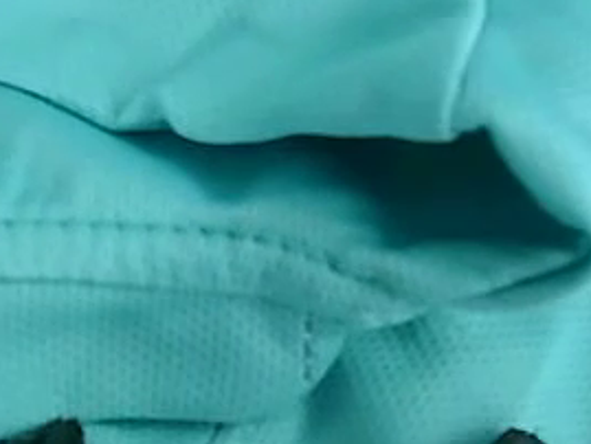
Looking through the camera, the spot at pixel (165, 324) is about 118 mm away.
Measured from the camera, the spot at pixel (141, 198) is 115 mm away.
The spot at pixel (93, 62) appears at a camera distance of 121 mm.
The distance from the camera to the spot at pixel (20, 168) is 113 mm.
